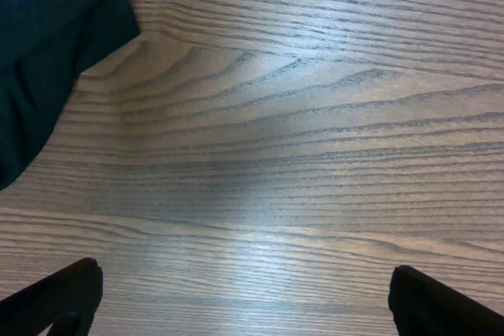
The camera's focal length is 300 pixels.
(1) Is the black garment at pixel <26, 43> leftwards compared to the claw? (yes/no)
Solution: yes
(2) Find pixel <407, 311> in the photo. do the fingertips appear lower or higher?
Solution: higher
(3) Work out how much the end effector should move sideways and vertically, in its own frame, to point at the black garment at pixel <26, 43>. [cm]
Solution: 11.6 to the left and 6.2 up
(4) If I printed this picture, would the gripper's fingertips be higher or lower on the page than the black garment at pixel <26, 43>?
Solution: lower
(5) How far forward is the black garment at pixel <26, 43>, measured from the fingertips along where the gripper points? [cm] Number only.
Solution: 9.9
